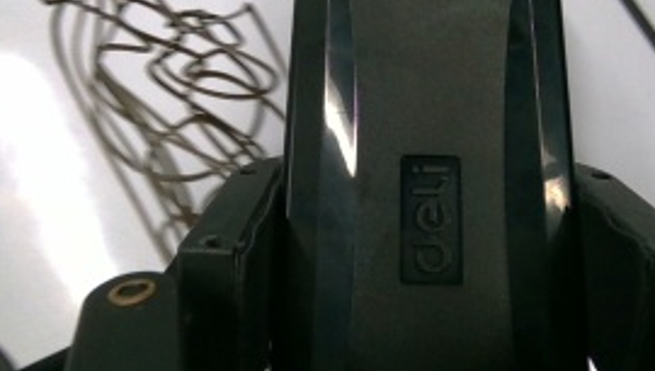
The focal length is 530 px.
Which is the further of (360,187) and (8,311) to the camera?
(8,311)

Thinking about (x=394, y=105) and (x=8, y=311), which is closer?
(x=394, y=105)

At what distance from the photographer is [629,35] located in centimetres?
12.3

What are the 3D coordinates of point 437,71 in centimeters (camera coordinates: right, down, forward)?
(1.7, -1.7, 7.8)

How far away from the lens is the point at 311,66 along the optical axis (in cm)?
8.0

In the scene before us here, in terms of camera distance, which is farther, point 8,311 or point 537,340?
point 8,311

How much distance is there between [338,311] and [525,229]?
2.9 centimetres

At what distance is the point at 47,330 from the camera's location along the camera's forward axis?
0.361ft

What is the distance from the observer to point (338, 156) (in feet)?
0.25

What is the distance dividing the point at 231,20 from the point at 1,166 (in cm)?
5.9

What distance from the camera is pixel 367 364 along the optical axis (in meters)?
0.07

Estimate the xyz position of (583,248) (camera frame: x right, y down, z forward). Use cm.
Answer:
(3.7, 0.9, 7.3)

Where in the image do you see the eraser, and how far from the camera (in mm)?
[430,170], 76 mm

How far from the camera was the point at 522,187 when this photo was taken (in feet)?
0.25

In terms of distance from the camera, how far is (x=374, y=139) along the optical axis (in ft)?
0.25

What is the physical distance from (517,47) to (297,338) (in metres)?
0.05

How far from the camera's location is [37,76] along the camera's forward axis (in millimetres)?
121

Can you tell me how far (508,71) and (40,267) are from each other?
9.9 cm
